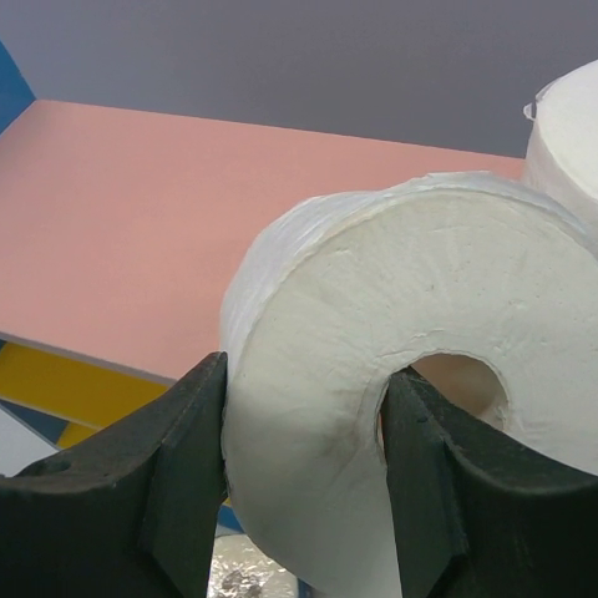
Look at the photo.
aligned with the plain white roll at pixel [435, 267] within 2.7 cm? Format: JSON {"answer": false}
